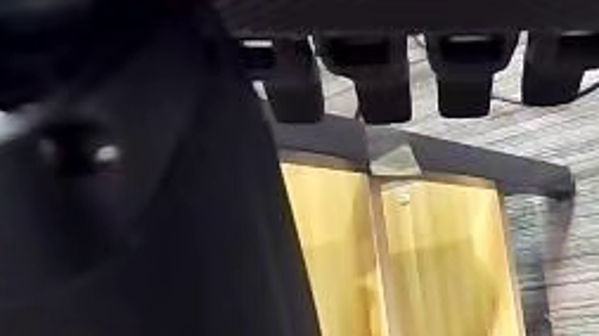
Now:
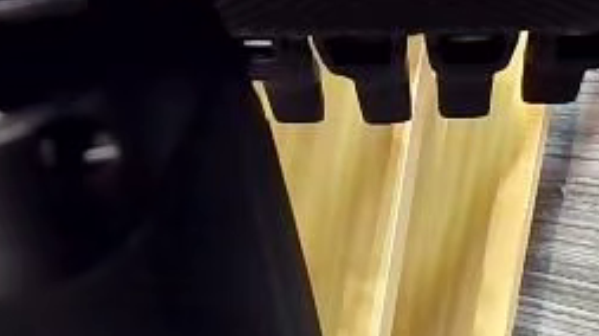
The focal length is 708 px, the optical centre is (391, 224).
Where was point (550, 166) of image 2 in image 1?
[529, 300]
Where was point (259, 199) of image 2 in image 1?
on the gripper
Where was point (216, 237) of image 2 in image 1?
on the gripper
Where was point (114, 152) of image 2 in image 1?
on the gripper
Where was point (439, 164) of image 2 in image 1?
out of view
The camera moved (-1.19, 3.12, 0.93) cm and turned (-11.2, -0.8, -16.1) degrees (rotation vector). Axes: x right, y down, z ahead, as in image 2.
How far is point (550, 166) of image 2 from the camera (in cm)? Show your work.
In image 1: (529, 300)
Lens distortion: small
Corrected for the turn = (529, 300) rotated by (11.2, 0.8, 16.1) degrees = (531, 200)
Disparity in y = 200 - 166 = 34 px
Pixels from centre = 200 - 224 = -24 px
Depth = (focal length * move down - pixels from centre * move ahead) / disparity = (708 * 3.12 - (-24) * 0.93) / 34 = (2208.96 - (-22.32)) / 34 = 2231.28 / 34 = 65.6 cm
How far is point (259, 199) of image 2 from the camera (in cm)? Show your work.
In image 1: it moves with the camera, so can't triangulate
Depth by eye ~ 5.9 cm
